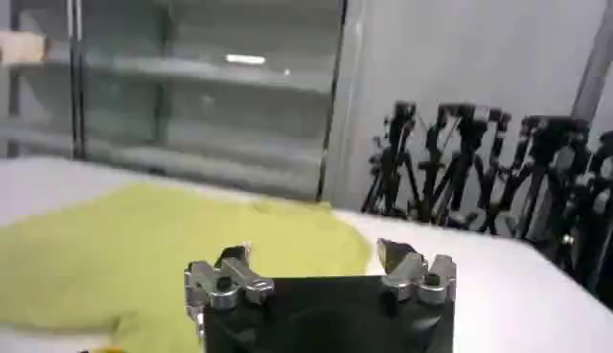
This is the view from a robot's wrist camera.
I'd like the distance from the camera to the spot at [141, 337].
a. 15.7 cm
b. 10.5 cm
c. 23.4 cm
c
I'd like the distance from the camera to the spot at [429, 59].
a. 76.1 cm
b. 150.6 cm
b
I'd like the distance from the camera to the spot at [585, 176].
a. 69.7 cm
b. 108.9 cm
b
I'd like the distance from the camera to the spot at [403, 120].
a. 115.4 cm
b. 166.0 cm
a
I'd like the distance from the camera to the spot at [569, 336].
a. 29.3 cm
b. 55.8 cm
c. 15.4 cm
a
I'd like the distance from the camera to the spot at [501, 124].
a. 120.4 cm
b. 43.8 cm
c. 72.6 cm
a
